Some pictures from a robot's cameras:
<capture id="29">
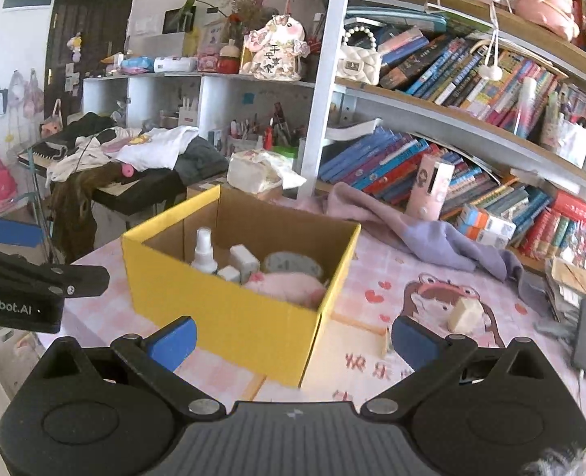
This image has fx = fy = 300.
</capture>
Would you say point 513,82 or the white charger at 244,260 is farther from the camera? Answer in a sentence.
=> My answer is point 513,82.
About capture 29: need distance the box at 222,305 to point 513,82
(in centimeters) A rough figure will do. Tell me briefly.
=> Roughly 80 centimeters.
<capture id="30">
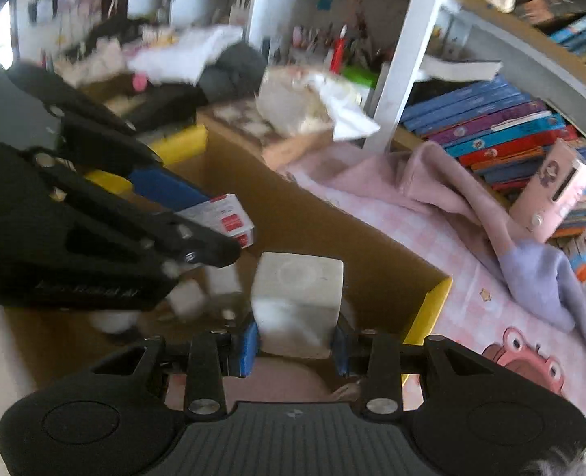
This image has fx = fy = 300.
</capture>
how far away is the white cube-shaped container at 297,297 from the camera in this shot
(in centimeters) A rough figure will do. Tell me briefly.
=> Estimated at 12 centimeters.
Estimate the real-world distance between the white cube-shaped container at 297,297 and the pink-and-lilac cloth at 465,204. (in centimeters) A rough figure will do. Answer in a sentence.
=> That's roughly 35 centimeters.
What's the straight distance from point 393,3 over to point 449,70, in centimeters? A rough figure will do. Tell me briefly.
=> About 36 centimeters apart.
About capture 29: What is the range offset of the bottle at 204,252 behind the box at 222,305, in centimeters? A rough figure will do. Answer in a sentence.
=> The gap is 6 centimeters.
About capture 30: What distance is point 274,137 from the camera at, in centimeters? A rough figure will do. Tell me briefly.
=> Depth: 39 centimeters.
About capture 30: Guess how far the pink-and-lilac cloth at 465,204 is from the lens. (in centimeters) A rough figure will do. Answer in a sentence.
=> It's 37 centimeters away.
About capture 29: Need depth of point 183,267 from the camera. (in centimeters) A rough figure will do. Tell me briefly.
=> Looks like 28 centimeters.
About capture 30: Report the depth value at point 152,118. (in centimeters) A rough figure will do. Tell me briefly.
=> Approximately 48 centimeters.
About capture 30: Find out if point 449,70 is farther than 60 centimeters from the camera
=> no
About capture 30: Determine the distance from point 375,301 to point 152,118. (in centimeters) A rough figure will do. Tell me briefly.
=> Roughly 49 centimeters in a straight line.
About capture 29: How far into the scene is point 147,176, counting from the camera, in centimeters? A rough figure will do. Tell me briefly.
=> Roughly 72 centimeters from the viewpoint.
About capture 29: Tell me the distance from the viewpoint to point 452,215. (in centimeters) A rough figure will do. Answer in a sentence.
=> Point 452,215 sits about 71 centimeters away.
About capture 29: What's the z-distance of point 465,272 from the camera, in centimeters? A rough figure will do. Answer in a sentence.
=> The depth is 60 centimeters.
